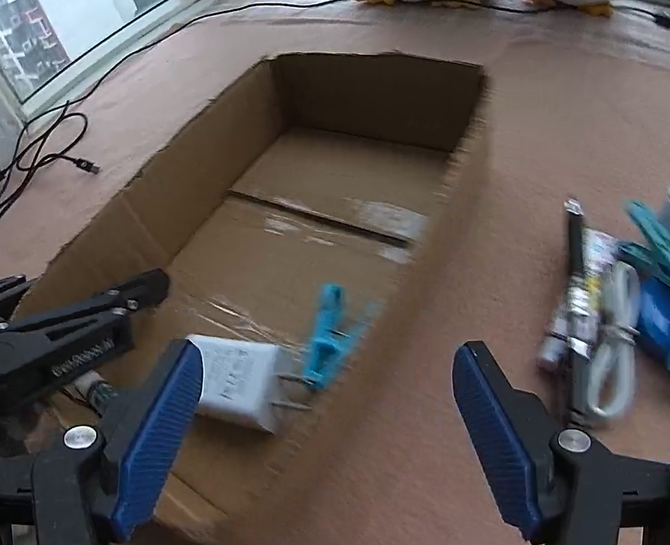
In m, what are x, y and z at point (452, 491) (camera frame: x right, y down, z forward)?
(0.048, 0.090, 0.168)

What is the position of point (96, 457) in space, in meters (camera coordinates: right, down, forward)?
(-0.044, 0.035, 0.072)

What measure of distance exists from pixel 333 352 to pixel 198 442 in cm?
7.9

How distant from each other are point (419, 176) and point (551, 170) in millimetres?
85

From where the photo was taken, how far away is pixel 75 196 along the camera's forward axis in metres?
0.36

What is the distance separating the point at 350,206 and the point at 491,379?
0.615 ft

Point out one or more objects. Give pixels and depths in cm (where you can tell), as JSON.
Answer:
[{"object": "blue clip", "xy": [328, 336], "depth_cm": 20.5}, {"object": "white cable", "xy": [615, 343]}, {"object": "open cardboard box", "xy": [429, 298]}, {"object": "teal clip", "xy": [660, 252], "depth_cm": 17.7}, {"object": "white power adapter", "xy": [235, 380], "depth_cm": 18.5}, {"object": "printed tube", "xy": [589, 292], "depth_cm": 18.7}]

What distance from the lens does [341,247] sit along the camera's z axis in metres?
0.25

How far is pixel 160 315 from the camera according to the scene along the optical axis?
9.96 inches

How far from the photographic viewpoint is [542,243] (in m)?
0.23

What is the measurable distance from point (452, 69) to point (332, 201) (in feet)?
0.35

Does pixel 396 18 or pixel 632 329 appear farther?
pixel 396 18

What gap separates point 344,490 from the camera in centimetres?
17.8

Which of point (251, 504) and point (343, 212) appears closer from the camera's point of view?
point (251, 504)

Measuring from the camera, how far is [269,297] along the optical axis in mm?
244

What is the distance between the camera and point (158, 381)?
0.10 meters

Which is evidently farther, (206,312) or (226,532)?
(206,312)

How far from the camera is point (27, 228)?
0.35m
